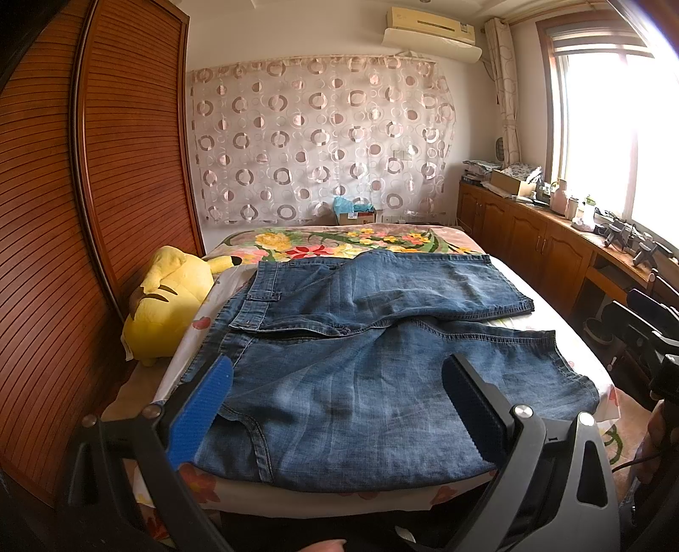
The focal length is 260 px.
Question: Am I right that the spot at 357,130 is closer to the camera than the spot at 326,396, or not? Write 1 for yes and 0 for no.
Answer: 0

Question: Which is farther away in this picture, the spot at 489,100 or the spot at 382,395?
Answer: I think the spot at 489,100.

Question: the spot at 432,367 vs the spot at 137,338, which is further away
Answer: The spot at 137,338, I'd say.

